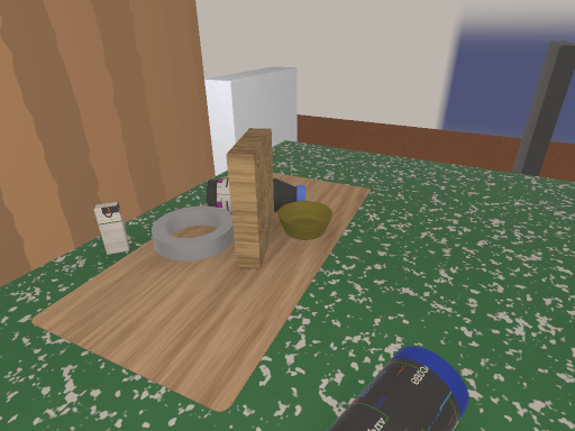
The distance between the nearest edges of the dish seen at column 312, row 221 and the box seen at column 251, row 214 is 0.6cm.
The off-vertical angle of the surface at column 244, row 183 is 0°.
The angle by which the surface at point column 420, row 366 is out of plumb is 84°.
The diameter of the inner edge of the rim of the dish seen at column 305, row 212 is 7.4cm.
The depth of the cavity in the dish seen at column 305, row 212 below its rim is 2.4cm.
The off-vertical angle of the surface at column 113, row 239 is 0°.
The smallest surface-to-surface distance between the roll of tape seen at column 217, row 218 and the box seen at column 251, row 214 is 2.1cm.
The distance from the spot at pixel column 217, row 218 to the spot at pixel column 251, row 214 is 13.0cm.
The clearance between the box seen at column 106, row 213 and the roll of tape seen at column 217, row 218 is 3.2cm.
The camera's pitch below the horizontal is 28°.
